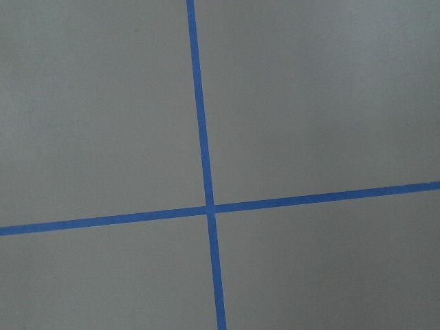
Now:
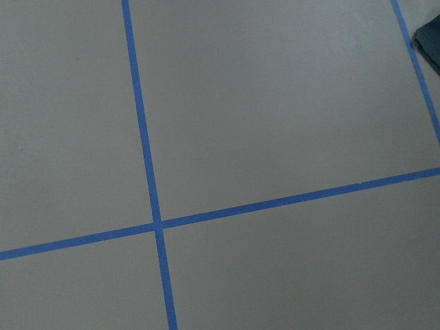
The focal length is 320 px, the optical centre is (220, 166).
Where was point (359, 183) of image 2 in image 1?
[429, 183]
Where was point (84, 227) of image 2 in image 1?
[135, 204]
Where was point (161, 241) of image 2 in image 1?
[213, 226]
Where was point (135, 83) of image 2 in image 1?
[195, 59]
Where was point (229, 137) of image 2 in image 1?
[290, 122]
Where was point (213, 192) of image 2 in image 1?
[269, 180]
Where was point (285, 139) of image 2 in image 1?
[350, 128]
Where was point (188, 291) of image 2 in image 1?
[238, 280]
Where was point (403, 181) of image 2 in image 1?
out of view
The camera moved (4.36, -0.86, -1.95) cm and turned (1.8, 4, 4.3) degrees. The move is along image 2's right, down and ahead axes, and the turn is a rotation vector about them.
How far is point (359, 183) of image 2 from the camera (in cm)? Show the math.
In image 1: (429, 183)
Lens distortion: small
Without the rotation = (429, 183) rotated by (-1.8, -4, -4.3) degrees = (400, 178)
Parallax in x = 400 − 359 = 41 px
Pixels from centre = 400 − 220 = 180 px
Depth = (focal length × move right − pixels from centre × move ahead) ÷ parallax = (320 × 4.36 − 180 × (-1.95)) ÷ 41 = (1395.2 − (-351)) ÷ 41 = 1746.2 ÷ 41 = 42.6 cm
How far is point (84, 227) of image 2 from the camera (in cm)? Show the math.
In image 1: (135, 204)
Lens distortion: small
Without the rotation = (135, 204) rotated by (-1.8, -4, -4.3) degrees = (114, 222)
Parallax in x = 114 − 84 = 30 px
Pixels from centre = 114 − 220 = -106 px
Depth = (focal length × move right − pixels from centre × move ahead) ÷ parallax = (320 × 4.36 − (-106) × (-1.95)) ÷ 30 = (1395.2 − 206.7) ÷ 30 = 1188.5 ÷ 30 = 39.6 cm
